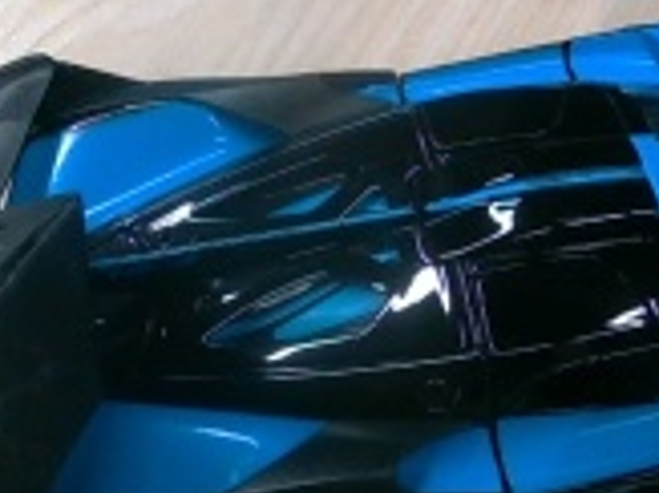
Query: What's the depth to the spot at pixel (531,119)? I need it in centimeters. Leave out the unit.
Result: 11.2
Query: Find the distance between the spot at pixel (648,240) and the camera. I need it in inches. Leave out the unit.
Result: 3.9
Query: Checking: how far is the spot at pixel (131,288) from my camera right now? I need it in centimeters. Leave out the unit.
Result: 9.1
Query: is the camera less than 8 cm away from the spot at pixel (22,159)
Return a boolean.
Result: False
